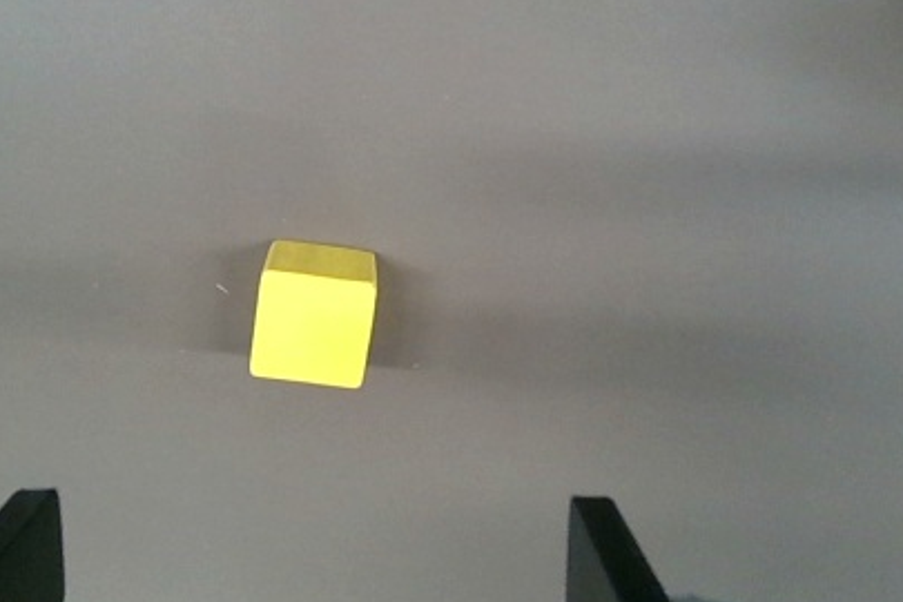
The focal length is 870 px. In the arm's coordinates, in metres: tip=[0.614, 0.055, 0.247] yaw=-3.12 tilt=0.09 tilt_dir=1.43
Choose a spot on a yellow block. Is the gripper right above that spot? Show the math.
Yellow block: at (317, 288)
Spot straight below the gripper: (359, 224)
Error right in the picture ≈ -0.017 m
Error up in the picture ≈ -0.017 m
Picture right, in the arm's axes = (cos(yaw), sin(yaw)) = (cos(-3.12), sin(-3.12)) = (-1.000, -0.022)
Picture up, in the arm's axes = (-sin(yaw), cos(yaw)) = (0.022, -1.000)
Move = error right × picture right + error up × picture up = -0.017 × (-1.000, -0.022) + (-0.017) × (0.022, -1.000) = (0.017, 0.017) m
Target = tip + move = (0.614, 0.055) + (0.017, 0.017) = (0.631, 0.072) m
Distance to move = √(0.017² + 0.017²) = 0.024 m
Lined up (within 0.02 m)? 0.024 ≥ 0.02, so no
